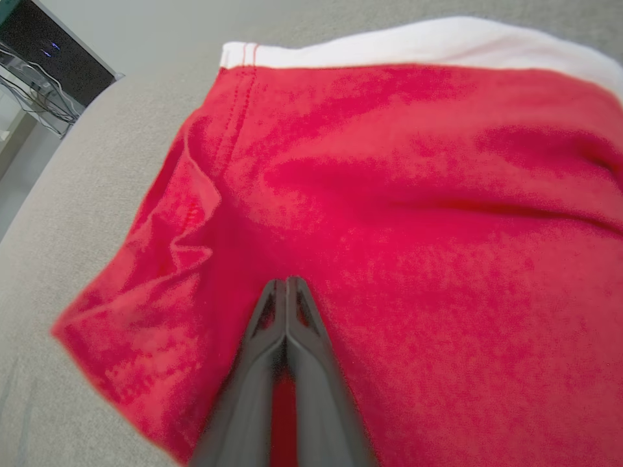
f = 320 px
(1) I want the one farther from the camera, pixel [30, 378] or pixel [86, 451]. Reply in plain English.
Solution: When pixel [30, 378] and pixel [86, 451] are compared by camera distance, the farther is pixel [30, 378].
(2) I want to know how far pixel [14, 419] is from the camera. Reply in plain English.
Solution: Pixel [14, 419] appears at a camera distance of 8.7 inches.
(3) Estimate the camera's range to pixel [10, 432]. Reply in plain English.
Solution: Along the camera's viewing axis, pixel [10, 432] is 8.5 inches out.
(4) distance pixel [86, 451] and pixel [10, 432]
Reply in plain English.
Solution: Measured point to point, pixel [86, 451] and pixel [10, 432] are 4.4 inches apart.
